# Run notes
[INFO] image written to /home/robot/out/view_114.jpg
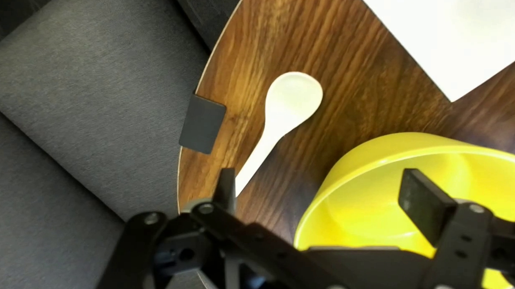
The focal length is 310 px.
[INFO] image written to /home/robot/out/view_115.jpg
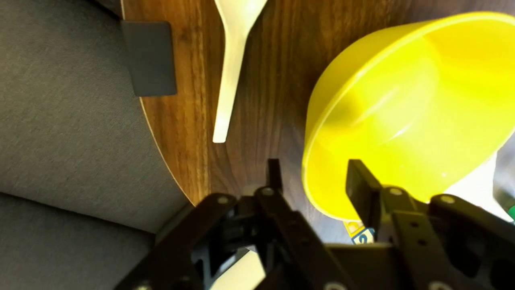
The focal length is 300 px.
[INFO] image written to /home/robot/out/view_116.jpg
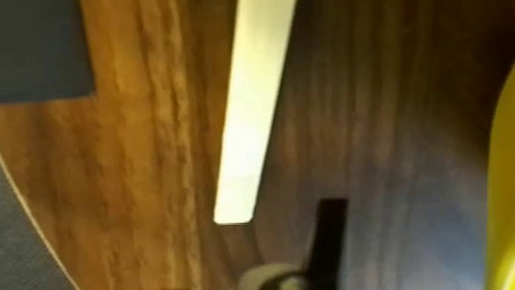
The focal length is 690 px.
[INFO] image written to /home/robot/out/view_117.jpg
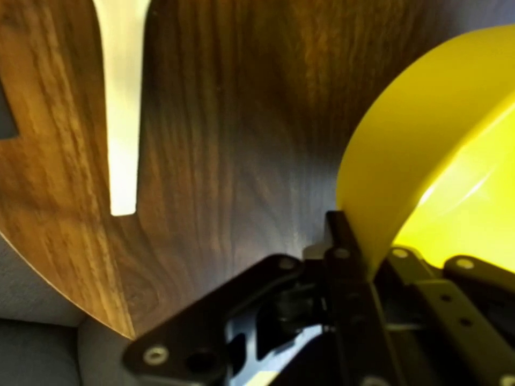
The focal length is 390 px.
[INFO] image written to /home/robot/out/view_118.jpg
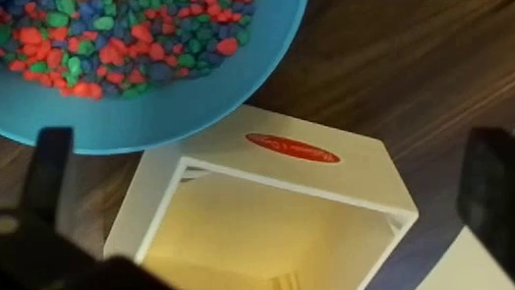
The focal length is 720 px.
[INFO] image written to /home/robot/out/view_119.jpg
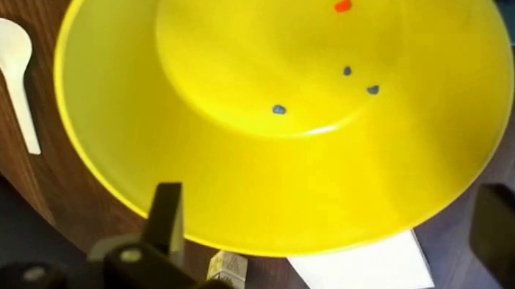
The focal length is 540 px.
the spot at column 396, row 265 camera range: 55.2 cm.
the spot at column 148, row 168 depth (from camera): 26.1 cm.
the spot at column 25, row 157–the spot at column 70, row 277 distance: 42.0 cm.
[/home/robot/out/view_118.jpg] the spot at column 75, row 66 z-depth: 32.9 cm.
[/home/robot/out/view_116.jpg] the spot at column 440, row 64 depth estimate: 17.6 cm.
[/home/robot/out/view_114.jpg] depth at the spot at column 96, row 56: 91.5 cm.
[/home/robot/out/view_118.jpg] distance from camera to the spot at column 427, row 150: 45.6 cm.
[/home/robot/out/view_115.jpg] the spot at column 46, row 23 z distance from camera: 75.1 cm.
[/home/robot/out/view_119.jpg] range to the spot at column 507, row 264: 14.5 cm.
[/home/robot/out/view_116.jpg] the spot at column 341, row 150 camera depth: 19.0 cm.
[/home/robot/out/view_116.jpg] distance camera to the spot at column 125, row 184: 18.7 cm.
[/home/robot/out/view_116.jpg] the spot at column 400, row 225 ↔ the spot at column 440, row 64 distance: 6.0 cm.
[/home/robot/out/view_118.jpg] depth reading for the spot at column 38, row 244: 10.8 cm.
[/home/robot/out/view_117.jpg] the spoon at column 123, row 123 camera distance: 14.9 cm.
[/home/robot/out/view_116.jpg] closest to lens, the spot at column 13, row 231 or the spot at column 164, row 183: The spot at column 164, row 183.
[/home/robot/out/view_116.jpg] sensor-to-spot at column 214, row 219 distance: 19.8 cm.
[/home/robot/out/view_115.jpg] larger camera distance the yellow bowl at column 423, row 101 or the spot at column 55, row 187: The spot at column 55, row 187.
